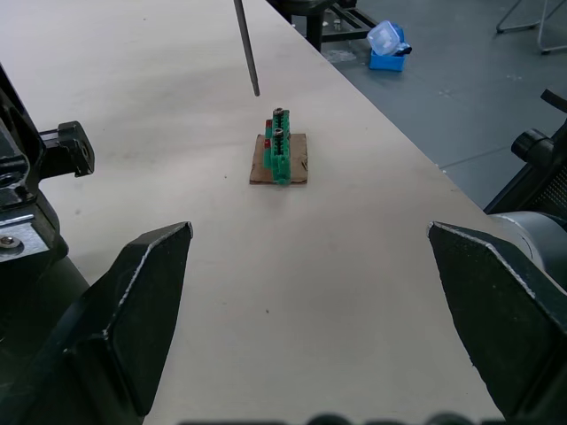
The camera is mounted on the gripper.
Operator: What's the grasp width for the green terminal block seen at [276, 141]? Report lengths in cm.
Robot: 1.3 cm
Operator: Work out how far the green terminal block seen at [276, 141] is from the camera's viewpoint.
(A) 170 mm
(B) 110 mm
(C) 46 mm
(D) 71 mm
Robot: A
